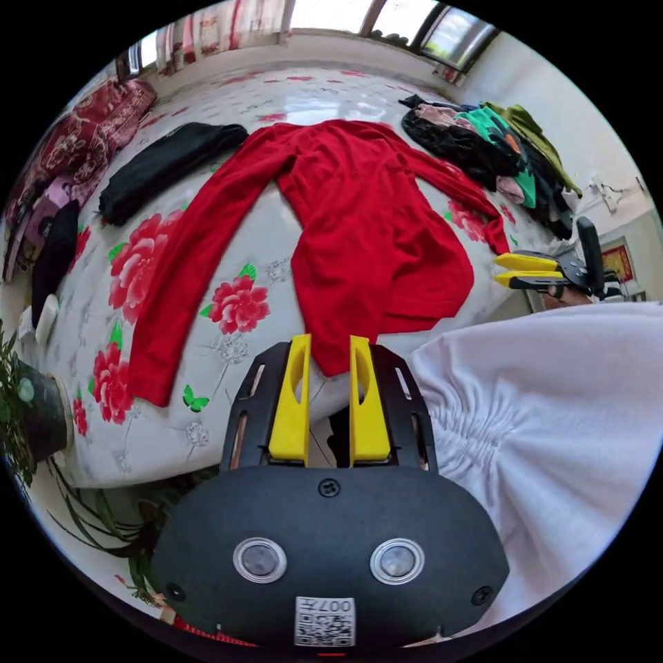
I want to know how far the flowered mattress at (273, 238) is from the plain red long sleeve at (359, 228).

127 millimeters.

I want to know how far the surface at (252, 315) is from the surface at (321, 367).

105 millimeters.

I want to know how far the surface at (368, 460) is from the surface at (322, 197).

331 millimeters.

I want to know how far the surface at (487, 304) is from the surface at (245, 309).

416 millimeters.

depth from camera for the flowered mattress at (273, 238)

249 millimeters.

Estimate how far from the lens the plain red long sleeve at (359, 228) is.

262 millimeters.

